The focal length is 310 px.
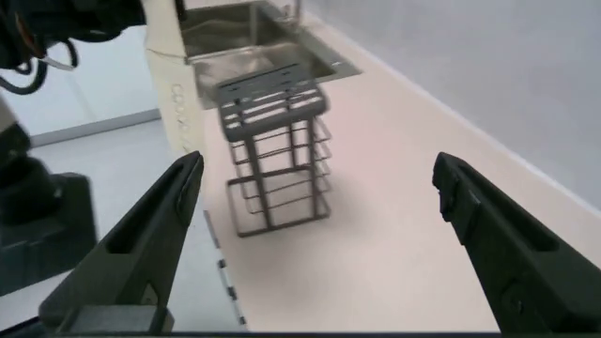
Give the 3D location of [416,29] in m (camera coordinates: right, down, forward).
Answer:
(0.278, -0.330, 0.726)

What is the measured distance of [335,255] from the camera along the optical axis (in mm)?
413

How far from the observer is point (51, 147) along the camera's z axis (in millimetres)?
1694

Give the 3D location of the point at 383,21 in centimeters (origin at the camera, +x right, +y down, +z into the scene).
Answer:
(22.4, -39.2, 81.4)

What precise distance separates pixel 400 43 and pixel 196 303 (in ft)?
3.380

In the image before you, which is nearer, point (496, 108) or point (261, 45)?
point (496, 108)

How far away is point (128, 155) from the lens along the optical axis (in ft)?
5.310

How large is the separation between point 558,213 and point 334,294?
0.355 metres

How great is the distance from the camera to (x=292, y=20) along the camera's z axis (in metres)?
0.980

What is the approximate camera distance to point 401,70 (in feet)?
2.600

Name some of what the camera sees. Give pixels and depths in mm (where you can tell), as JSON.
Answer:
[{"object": "utensil", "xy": [165, 80]}, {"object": "rack", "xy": [277, 149], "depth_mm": 545}, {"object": "steel sink", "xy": [246, 38], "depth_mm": 1178}]

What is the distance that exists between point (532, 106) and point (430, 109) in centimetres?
17.2

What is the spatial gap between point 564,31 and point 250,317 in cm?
62.5

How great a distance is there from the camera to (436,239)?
424mm

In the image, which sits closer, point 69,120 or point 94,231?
point 94,231

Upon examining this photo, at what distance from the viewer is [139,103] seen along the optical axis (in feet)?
5.678

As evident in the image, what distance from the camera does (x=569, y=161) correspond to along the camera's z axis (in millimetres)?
524
